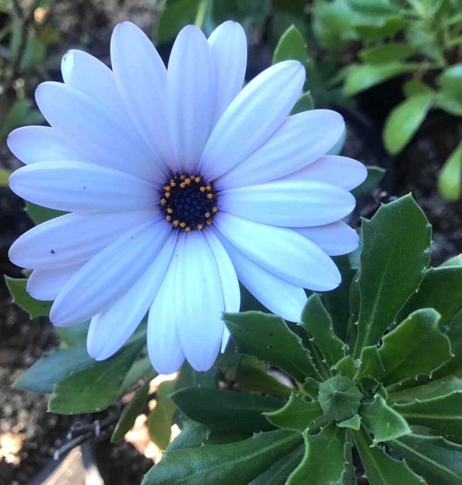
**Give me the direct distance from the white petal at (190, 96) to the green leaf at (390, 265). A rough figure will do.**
5 centimeters

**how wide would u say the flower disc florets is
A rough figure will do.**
1 centimeter

